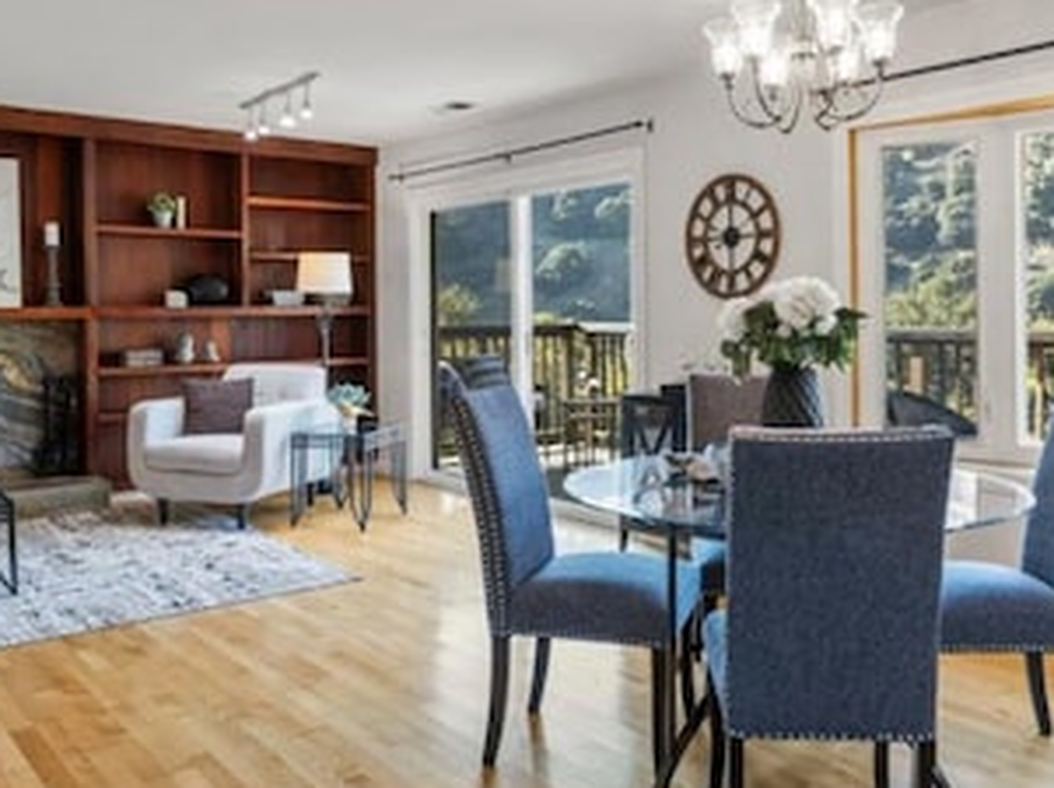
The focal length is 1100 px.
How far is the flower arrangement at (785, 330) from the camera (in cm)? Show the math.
Edges: (719, 321), (867, 318)
Real size ~ 37.5 cm
Size in the image = sqrt((867 - 719)**2 + (321 - 318)**2) = 148 px
Depth = focal length * real size / size in the image = 1100 * 37.5 / 148 = 278.7 cm
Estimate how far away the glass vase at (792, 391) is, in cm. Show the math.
Edges: (791, 363), (791, 429)
Real size ~ 17.1 cm
Size in the image = 429 - 363 = 66 px
Depth = focal length * real size / size in the image = 1100 * 17.1 / 66 = 285.0 cm
